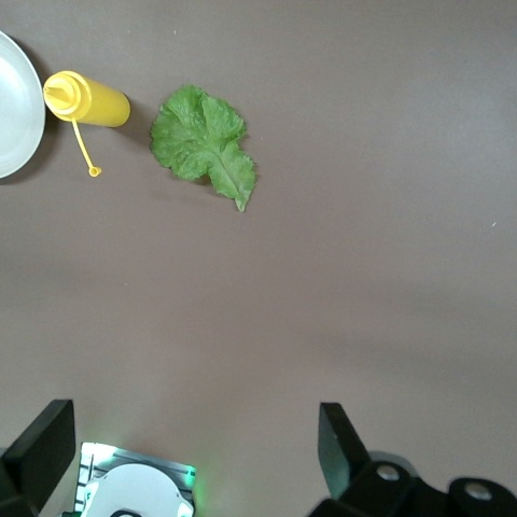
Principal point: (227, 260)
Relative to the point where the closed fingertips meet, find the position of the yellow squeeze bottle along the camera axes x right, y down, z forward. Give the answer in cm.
(-13.6, -21.7, 24.2)
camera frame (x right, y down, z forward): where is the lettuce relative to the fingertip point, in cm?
(-2.8, -22.8, 37.2)
